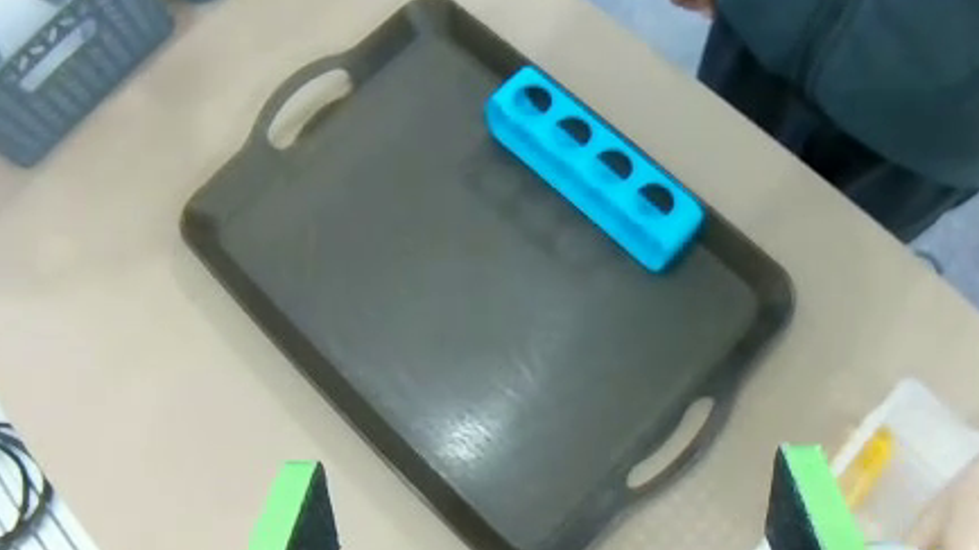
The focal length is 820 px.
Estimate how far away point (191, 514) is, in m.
0.547
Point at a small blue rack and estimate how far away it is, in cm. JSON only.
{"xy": [541, 123], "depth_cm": 57.2}
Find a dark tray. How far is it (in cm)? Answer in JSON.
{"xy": [500, 349], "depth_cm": 57.8}
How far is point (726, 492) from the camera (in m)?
0.543
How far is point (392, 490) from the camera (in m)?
0.552
